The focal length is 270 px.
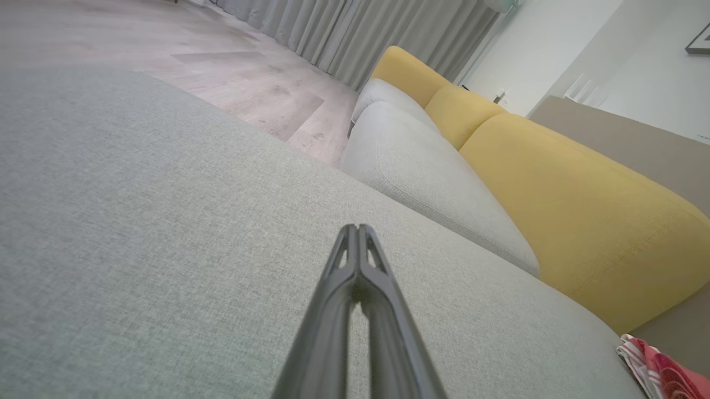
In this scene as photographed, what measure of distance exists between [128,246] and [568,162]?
3.718 ft

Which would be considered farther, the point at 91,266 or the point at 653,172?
the point at 653,172

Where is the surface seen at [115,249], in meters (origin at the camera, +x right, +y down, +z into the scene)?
(-0.134, 0.022, 0.147)

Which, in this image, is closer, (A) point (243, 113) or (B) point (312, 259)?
(B) point (312, 259)

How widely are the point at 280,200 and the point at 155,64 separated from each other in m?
1.380

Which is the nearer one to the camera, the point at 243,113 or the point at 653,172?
the point at 653,172

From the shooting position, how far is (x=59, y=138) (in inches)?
7.29

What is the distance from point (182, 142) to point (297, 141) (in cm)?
110.5

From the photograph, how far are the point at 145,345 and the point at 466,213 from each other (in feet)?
2.171

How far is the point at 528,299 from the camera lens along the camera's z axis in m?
0.378

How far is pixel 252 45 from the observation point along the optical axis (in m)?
2.360

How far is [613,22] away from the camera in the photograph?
1402 millimetres

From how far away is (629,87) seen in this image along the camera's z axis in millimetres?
1416

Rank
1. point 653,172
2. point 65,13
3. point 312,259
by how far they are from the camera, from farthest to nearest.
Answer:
point 65,13 → point 653,172 → point 312,259

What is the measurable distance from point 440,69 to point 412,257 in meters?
3.560

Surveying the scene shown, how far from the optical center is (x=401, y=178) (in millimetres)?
629

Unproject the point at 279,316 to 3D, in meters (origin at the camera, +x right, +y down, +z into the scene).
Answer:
(-0.047, 0.066, 0.168)

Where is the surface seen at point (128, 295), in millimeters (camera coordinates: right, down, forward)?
(-115, 43, 135)

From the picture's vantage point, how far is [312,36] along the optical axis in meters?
3.124

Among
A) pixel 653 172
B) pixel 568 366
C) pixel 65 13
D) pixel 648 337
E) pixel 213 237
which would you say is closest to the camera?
pixel 213 237

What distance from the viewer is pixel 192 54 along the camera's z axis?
1.472 metres

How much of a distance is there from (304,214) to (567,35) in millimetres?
2306

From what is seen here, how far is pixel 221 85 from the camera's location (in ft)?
4.465
